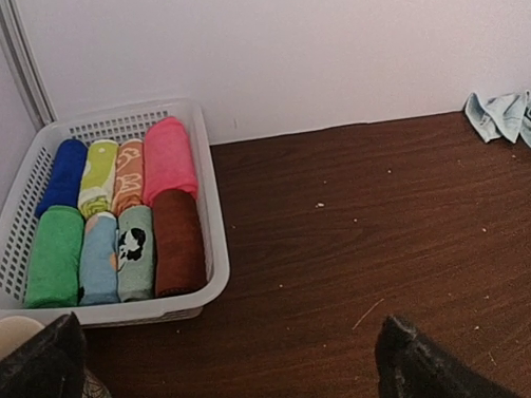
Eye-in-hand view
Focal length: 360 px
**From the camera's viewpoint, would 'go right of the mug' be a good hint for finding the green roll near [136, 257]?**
Yes.

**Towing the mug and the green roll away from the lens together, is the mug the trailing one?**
Yes.

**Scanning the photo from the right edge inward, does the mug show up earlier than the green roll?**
No.

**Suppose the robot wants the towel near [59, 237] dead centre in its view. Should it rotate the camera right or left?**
Left.

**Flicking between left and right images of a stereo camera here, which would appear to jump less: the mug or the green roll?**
The green roll.

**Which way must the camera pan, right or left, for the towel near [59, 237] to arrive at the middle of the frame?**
Left.

